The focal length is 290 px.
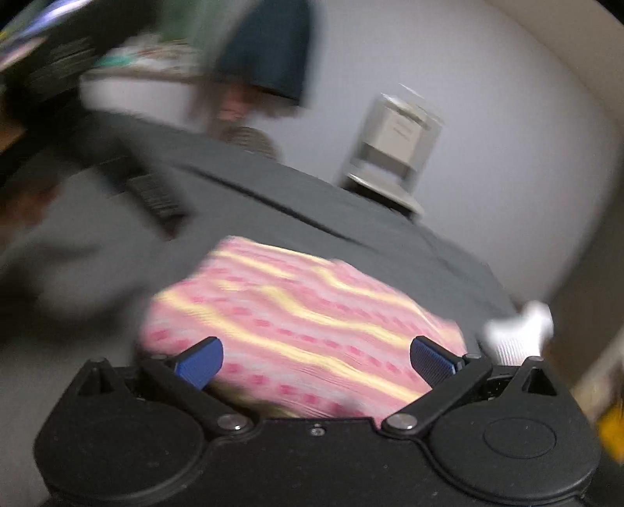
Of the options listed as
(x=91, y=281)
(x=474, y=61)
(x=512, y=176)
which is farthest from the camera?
(x=512, y=176)

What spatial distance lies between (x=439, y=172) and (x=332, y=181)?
721mm

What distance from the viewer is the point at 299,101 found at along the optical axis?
1.529m

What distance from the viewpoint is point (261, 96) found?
5.195 ft

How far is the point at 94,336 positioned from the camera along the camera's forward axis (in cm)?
17.2

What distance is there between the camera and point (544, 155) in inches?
62.34

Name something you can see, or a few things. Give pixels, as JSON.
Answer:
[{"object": "folded pink striped knit", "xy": [300, 312]}]

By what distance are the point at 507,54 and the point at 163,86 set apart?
84.91 inches

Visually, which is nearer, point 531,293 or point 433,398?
point 433,398

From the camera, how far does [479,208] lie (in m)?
1.843

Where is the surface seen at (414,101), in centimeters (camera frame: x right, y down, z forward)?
(61.1, -105.1, 154.5)

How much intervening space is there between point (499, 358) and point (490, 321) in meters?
0.152

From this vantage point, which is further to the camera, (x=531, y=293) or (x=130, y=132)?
(x=531, y=293)

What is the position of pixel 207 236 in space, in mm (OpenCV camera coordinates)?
(-138, -40, 348)

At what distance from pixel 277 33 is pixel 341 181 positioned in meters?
1.022

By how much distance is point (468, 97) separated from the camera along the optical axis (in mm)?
1482

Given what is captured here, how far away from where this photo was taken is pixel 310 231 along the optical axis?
477 millimetres

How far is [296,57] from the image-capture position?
51.37 inches
